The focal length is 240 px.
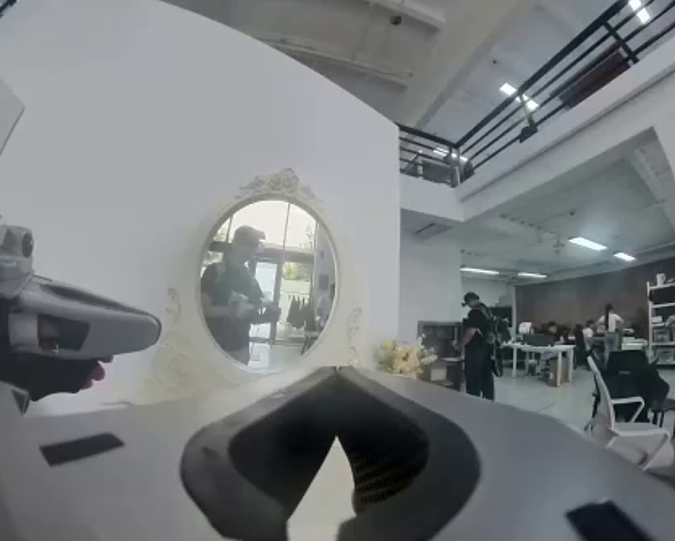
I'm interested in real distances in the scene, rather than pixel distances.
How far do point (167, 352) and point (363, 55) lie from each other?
5.361 m

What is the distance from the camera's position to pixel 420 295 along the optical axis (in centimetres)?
418.9

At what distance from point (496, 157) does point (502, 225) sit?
1242 mm

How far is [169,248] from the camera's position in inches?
25.71

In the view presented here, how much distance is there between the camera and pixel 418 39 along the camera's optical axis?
3138 mm

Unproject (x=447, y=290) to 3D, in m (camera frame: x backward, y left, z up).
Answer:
(-4.357, -2.068, -0.406)

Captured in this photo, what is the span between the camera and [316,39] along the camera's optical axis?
10.801ft

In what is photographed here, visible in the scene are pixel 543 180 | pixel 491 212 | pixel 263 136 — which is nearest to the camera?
pixel 263 136

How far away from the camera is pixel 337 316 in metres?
0.779

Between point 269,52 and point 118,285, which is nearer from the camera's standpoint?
point 118,285

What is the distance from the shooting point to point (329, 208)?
2.731ft

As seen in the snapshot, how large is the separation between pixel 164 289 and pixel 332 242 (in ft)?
1.799

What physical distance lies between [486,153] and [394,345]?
341.2 centimetres

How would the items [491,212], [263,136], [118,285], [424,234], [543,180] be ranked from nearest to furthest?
[118,285] < [263,136] < [543,180] < [491,212] < [424,234]

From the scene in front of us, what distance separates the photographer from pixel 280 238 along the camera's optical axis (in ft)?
2.619

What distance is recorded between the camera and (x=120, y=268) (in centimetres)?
58.8

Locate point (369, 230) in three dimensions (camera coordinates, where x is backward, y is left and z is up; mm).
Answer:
(-889, -121, 147)

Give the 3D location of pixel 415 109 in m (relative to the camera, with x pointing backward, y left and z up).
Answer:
(-4.115, -1.554, 3.202)

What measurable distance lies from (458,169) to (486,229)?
3.278 feet

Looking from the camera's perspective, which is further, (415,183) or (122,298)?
(415,183)

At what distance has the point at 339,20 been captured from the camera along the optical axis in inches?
113.71

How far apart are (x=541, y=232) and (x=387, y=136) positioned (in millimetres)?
4025

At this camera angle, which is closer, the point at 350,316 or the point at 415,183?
the point at 350,316
